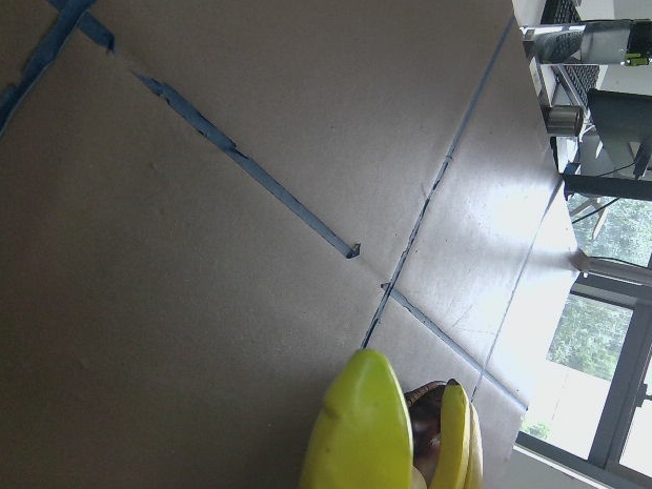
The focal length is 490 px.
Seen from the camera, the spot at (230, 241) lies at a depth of 354 mm.
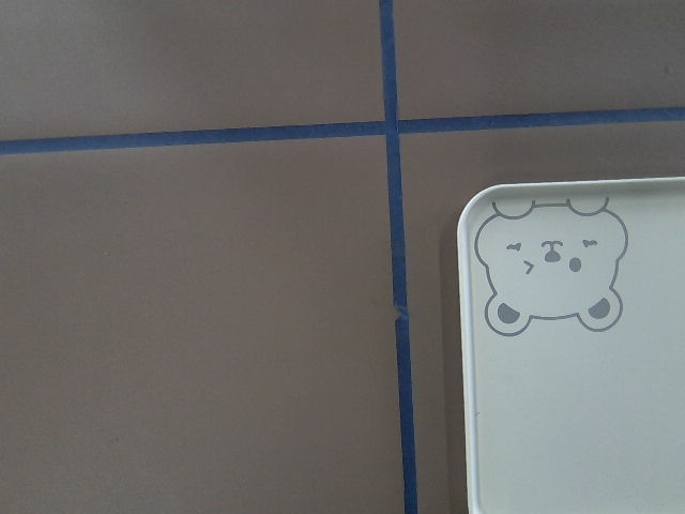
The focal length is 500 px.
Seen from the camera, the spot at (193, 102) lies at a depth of 363 mm.
